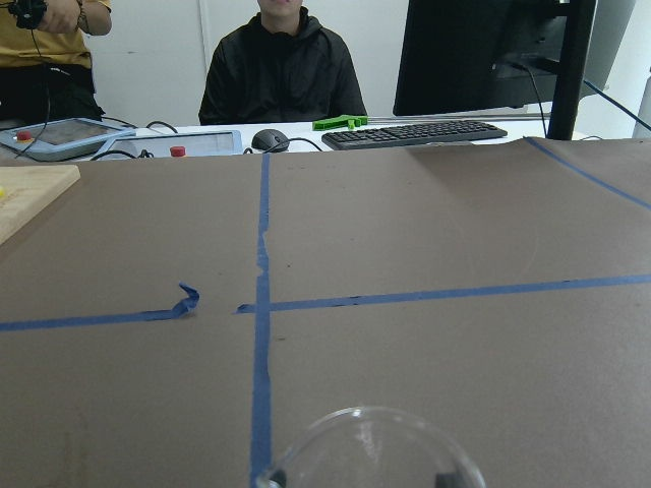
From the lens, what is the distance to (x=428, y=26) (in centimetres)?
69.2

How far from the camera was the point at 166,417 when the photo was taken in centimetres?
24.4

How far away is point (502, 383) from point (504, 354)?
0.090ft

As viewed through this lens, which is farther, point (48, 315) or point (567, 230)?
point (567, 230)

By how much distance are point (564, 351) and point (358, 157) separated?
44.1 cm

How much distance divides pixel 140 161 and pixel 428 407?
21.78 inches

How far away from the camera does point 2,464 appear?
0.218 m

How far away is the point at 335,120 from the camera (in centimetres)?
128.7

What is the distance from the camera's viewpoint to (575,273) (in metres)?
0.372

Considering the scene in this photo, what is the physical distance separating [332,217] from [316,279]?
0.123m

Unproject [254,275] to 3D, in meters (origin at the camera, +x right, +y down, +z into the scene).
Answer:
(-0.057, 0.026, 0.375)

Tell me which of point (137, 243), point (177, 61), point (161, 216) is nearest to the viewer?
point (137, 243)

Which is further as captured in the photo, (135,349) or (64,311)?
(64,311)

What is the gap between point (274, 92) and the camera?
5.076ft

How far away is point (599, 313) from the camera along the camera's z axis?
0.324 metres

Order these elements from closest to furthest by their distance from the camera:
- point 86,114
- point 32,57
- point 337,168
point 337,168 < point 86,114 < point 32,57

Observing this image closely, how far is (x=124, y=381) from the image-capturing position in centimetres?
26.7

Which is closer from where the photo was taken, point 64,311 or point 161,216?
point 64,311

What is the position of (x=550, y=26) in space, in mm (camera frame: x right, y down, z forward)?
(374, -360, 784)

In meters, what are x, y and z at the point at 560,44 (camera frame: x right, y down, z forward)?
(0.406, -0.344, 0.813)

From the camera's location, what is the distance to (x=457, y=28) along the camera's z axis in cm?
71.2

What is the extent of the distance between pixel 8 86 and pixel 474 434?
1751 millimetres

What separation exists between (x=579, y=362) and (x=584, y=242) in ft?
0.586
